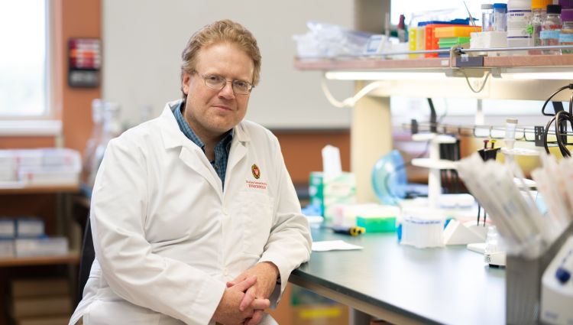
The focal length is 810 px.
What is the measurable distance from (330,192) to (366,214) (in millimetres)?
244

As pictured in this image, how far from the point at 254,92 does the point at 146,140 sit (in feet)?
8.19

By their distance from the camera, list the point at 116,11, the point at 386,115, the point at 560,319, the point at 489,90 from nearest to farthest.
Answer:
the point at 560,319 < the point at 489,90 < the point at 386,115 < the point at 116,11

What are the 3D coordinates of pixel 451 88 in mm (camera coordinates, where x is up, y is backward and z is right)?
(257, -2799, 570)

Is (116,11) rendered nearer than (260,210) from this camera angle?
No

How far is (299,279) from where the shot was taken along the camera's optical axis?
89.1 inches

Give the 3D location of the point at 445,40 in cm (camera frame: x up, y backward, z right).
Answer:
(37, -246, 48)

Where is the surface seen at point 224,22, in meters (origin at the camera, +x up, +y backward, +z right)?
(0.39, -2.26, -0.17)

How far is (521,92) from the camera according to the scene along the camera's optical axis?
251 centimetres

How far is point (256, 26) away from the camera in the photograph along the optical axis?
4.64m

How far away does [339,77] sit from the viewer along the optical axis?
3.11 metres

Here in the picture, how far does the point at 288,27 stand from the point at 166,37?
0.73 metres

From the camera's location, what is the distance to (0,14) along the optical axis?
4.45m

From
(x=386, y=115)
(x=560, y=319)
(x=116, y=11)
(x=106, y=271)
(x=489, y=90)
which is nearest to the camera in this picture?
(x=560, y=319)

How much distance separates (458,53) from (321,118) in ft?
8.55

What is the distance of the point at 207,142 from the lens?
2309mm

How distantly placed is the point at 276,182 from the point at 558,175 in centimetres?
97

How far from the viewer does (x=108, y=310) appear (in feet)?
6.79

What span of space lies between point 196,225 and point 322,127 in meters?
2.83

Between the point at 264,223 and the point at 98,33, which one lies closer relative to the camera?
the point at 264,223

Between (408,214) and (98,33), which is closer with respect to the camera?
(408,214)

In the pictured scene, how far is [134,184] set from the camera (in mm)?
2070

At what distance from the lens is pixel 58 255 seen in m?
3.99
